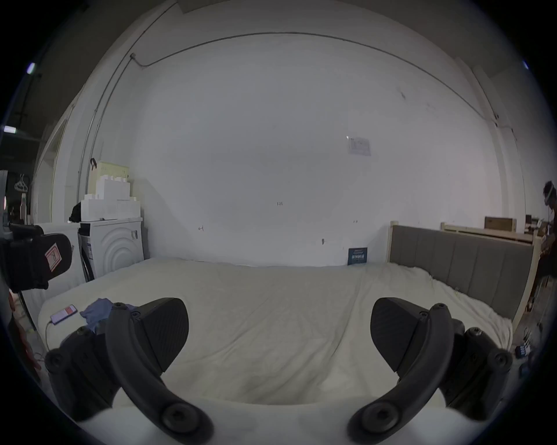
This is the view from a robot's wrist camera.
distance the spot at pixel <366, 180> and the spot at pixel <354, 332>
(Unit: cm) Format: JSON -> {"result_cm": 116.6}
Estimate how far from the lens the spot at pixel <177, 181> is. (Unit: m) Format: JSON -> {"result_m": 1.241}
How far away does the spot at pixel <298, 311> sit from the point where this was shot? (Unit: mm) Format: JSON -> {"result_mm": 583}
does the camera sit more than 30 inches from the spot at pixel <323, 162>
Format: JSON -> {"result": true}
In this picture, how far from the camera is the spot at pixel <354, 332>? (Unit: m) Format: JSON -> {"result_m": 0.422}
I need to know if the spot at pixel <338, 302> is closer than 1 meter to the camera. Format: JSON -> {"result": true}
